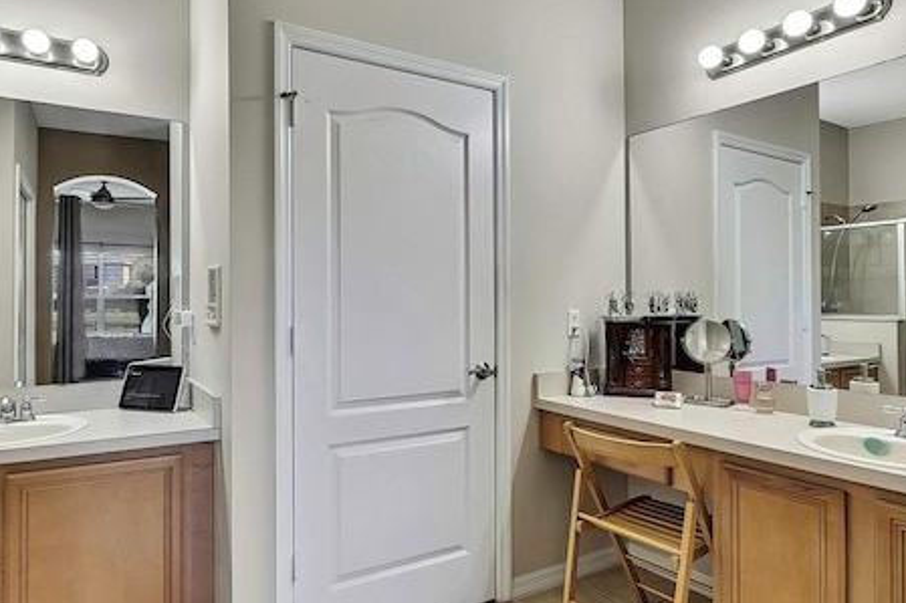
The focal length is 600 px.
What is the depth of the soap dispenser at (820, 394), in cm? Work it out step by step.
Edges: (822, 368), (822, 427)
True span: about 19.8 cm
Apparent span = 427 - 368 = 59 px
Depth = focal length * true span / apparent span = 600 * 19.8 / 59 = 201.4 cm
